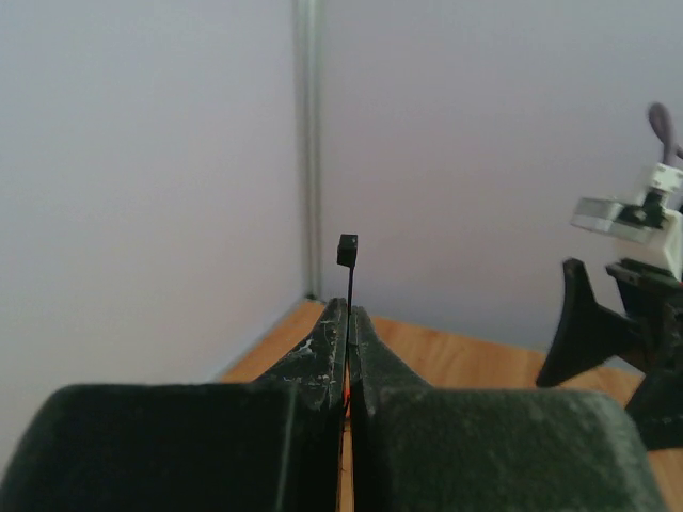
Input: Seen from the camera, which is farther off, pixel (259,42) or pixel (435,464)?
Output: Pixel (259,42) is the farther one.
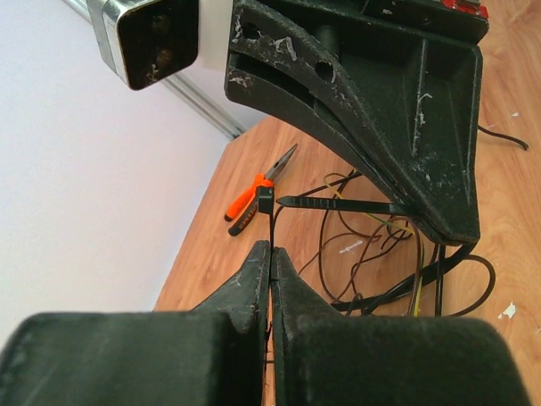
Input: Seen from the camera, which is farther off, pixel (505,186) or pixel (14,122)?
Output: Pixel (14,122) is the farther one.
